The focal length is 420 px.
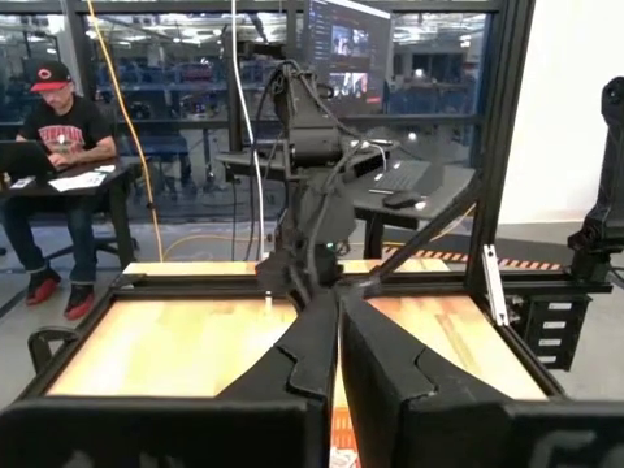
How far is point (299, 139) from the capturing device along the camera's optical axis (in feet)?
1.620

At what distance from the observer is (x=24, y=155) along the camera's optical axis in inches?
72.75

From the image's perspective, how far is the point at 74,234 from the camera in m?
2.037

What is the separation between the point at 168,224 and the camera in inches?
137.09

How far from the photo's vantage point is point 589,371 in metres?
1.892

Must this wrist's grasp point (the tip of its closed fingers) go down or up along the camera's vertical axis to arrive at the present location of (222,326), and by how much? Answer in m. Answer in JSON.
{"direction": "down", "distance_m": 0.139}

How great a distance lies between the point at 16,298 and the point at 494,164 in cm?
271.7

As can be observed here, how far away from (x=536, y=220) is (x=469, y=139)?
86.1cm

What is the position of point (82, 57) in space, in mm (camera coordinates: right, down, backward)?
(-1696, -1302, -3050)

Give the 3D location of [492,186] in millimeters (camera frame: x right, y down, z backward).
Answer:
(299, -79, -706)

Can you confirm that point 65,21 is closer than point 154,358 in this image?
No

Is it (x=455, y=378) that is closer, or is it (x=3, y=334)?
(x=455, y=378)

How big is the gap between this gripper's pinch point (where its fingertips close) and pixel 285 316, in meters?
0.651

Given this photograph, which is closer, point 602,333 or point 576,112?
point 602,333

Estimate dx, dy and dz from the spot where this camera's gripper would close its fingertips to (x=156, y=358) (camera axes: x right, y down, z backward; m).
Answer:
(-0.247, 0.171, -0.529)

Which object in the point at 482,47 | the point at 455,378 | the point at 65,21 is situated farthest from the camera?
the point at 482,47

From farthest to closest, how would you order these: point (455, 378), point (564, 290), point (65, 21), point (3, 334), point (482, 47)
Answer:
point (482, 47) > point (65, 21) > point (3, 334) > point (564, 290) > point (455, 378)

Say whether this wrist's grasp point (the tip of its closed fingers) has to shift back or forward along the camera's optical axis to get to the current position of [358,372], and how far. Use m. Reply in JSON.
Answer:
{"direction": "back", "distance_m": 0.028}

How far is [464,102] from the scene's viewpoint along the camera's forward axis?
140.17 inches

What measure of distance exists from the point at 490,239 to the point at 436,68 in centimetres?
313.1

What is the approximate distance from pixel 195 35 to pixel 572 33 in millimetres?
2758

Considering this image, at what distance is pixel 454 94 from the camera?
3537mm

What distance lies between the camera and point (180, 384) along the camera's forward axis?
586 mm

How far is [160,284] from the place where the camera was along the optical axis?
33.24 inches

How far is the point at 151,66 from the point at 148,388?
10.771 ft

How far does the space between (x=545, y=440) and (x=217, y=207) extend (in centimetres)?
372.6

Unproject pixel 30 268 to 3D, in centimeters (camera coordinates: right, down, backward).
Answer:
(-155.5, 19.0, -226.1)
